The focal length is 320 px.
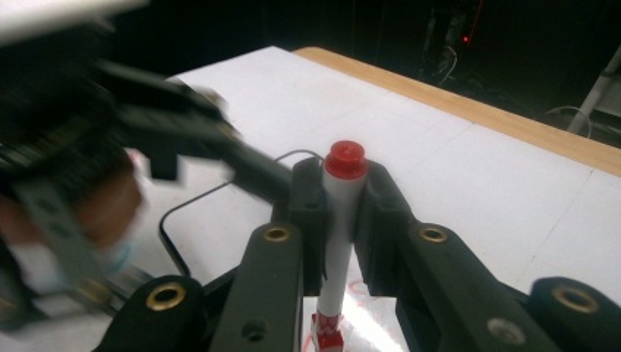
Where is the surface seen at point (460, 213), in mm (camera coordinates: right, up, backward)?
(125, -31, -264)

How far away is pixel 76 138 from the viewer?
0.120 metres

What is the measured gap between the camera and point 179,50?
909 mm

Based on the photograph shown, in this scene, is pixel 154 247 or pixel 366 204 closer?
pixel 366 204

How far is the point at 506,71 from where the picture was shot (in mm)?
1559

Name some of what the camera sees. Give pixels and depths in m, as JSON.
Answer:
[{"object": "white marker", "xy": [337, 242], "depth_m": 0.094}]

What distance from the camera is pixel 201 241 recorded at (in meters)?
0.241

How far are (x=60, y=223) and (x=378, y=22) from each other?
1.576m

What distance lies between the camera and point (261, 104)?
420mm

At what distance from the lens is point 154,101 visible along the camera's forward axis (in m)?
0.145

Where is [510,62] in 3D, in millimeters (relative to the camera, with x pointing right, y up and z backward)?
(969, 548, -1528)

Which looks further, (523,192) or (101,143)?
(523,192)

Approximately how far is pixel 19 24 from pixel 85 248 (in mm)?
71

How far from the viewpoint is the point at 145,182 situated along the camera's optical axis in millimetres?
299

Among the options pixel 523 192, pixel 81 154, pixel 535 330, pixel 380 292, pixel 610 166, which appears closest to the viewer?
pixel 535 330

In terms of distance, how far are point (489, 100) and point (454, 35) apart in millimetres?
390

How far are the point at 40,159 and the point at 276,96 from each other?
0.349 m

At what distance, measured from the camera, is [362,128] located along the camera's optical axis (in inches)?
14.59
